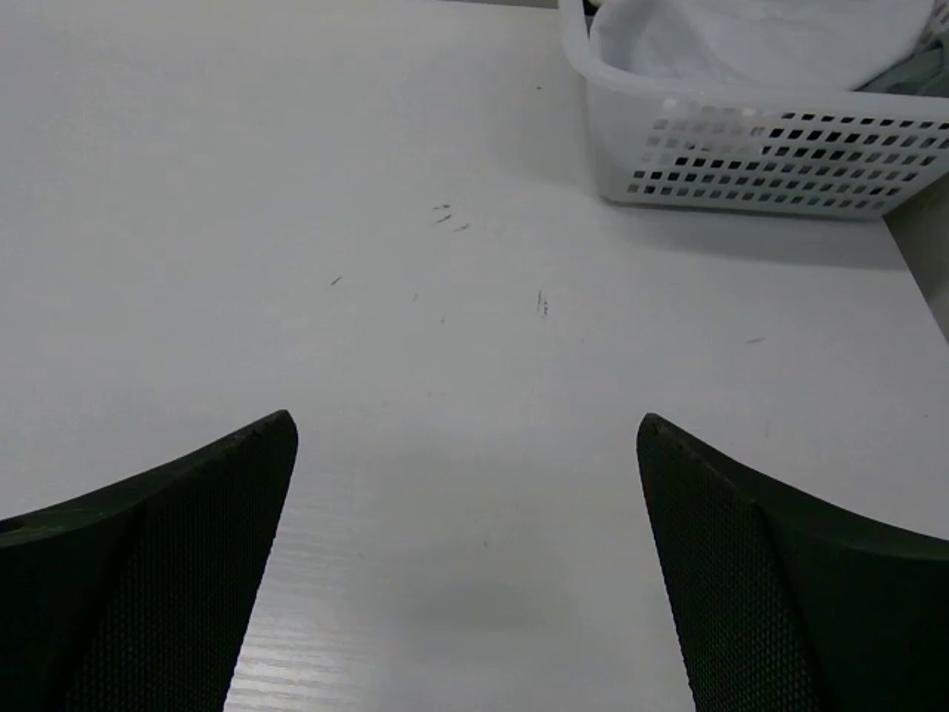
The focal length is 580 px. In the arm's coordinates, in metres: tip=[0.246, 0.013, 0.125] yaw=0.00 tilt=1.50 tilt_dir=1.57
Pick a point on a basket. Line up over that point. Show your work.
Basket: at (835, 155)
Where the gripper would land: (467, 559)
Gap right in the picture ≈ 0.199 m
Gap up in the picture ≈ 0.209 m
Picture right, in the arm's axes = (cos(yaw), sin(yaw)) = (cos(0.00), sin(0.00)) = (1.000, 0.000)
Picture up, in the arm's axes = (-sin(yaw), cos(yaw)) = (0.000, 1.000)
Move = gap right × picture right + gap up × picture up = 0.199 × (1.000, 0.000) + 0.209 × (0.000, 1.000) = (0.199, 0.209) m
Goal = tip + move = (0.246, 0.013) + (0.199, 0.209) = (0.445, 0.222) m
Length of the move = √(0.199² + 0.209²) = 0.289 m
Lined up to begin with (within 0.02 m)? 0.289 ≥ 0.02, so no
